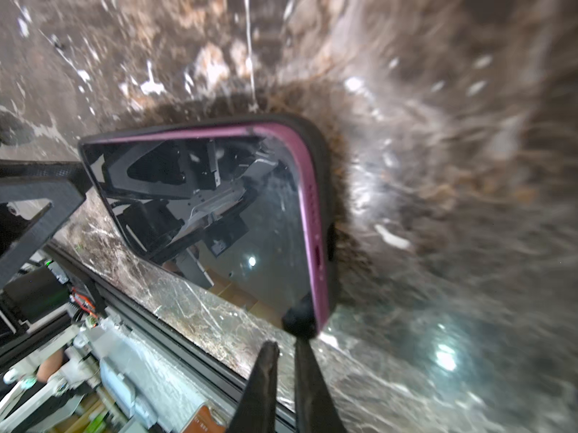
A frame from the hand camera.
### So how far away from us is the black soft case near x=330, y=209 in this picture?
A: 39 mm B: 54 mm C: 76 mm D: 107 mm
C: 76 mm

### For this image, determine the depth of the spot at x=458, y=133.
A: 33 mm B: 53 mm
B: 53 mm

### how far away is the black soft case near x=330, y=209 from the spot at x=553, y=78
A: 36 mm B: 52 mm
B: 52 mm

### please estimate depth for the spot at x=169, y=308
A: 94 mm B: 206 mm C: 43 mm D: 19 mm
B: 206 mm

